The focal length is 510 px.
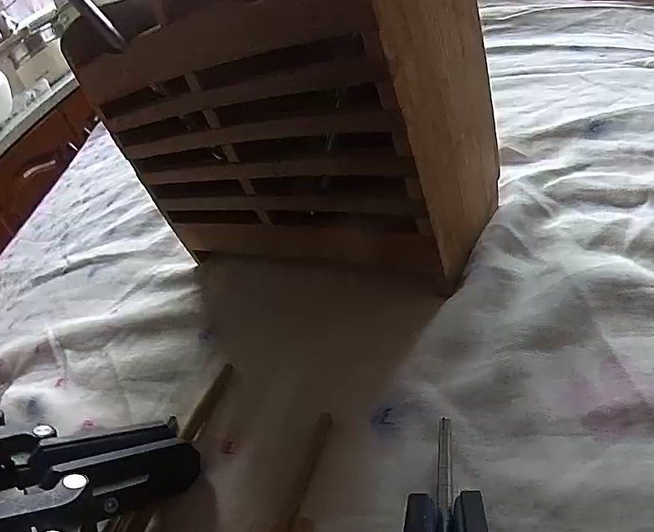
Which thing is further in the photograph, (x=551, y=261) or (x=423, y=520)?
(x=551, y=261)

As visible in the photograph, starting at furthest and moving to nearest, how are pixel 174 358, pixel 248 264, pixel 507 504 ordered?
pixel 248 264 → pixel 174 358 → pixel 507 504

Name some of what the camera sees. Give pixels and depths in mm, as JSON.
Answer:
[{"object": "holder", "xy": [304, 139], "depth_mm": 166}, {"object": "thin metal chopstick", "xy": [444, 454], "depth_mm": 132}]

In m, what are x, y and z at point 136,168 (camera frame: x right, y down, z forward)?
(-0.089, -0.048, 0.222)

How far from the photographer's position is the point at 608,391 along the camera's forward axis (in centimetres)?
12.5

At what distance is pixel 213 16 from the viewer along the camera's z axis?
14.0cm

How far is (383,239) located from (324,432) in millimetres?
68

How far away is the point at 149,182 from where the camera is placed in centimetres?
22.5

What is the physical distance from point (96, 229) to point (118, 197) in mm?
37

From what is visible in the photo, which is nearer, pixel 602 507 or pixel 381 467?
pixel 602 507

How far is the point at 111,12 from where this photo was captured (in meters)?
0.190

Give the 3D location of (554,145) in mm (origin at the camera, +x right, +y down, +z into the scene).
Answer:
(105, -62, 223)

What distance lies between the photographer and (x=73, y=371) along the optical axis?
0.767ft

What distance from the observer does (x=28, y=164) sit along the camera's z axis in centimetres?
104.7

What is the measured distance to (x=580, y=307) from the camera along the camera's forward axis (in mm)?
150

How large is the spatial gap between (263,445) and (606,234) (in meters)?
0.145

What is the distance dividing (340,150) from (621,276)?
102 millimetres

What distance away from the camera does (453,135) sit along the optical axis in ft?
0.524
